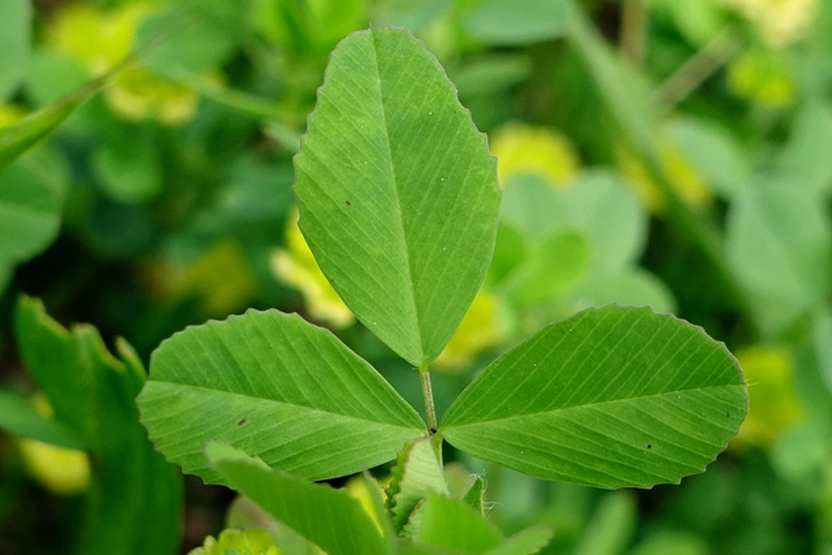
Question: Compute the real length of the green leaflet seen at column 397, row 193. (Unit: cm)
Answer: About 1.4 centimetres.

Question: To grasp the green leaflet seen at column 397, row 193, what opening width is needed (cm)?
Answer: About 0.8 centimetres.

